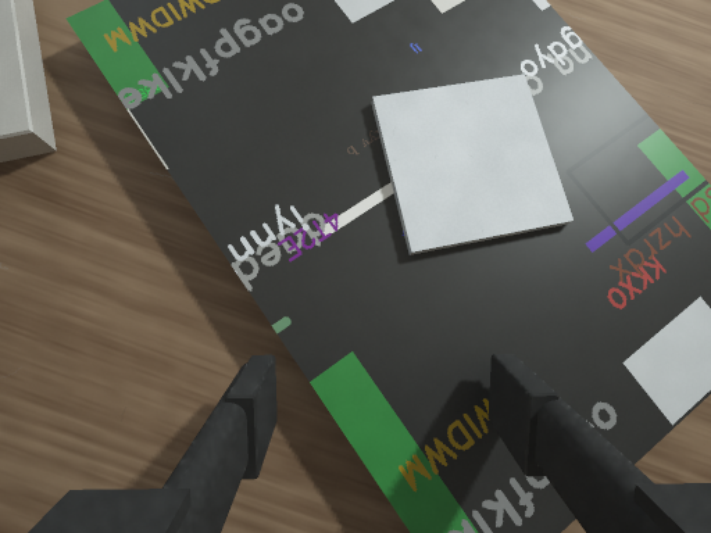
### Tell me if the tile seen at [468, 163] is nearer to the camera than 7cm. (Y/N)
N.

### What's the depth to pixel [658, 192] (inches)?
It's about 6in away.

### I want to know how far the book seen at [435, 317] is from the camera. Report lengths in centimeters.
Depth: 13cm.

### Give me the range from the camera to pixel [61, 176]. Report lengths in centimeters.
The depth is 15cm.

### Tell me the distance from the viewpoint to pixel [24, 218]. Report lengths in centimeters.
That's 14cm.

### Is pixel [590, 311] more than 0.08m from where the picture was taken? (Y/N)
Y.

